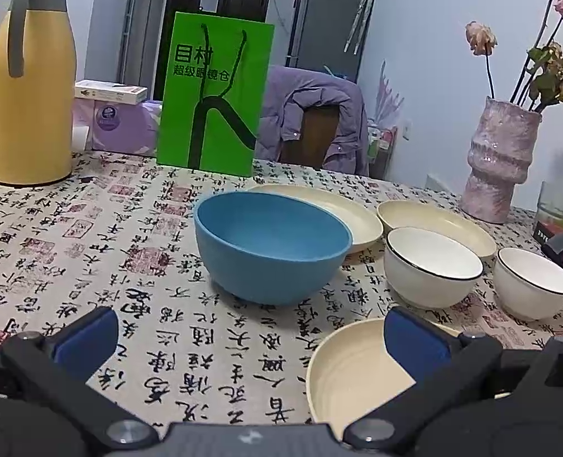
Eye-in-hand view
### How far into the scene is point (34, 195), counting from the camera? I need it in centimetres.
50.4 cm.

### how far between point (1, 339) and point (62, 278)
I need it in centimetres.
10.1 cm.

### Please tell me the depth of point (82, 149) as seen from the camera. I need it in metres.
0.665 m.

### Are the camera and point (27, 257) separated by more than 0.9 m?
No.

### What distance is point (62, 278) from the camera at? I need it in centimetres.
35.5 cm.

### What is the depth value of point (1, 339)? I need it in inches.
10.3 in.

